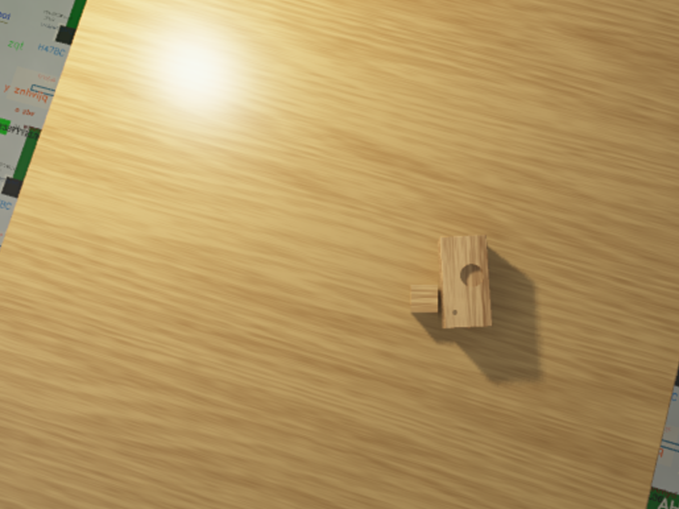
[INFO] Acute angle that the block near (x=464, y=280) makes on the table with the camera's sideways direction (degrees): 88
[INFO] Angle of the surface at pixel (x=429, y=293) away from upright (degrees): 90
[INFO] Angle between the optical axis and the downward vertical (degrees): 8
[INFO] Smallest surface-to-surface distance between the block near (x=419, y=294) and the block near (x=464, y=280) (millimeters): 4
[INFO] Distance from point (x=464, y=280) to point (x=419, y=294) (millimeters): 48
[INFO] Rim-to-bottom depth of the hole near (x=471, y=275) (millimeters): 6
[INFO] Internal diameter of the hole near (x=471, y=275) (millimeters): 23
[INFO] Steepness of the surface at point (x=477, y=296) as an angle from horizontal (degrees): 0
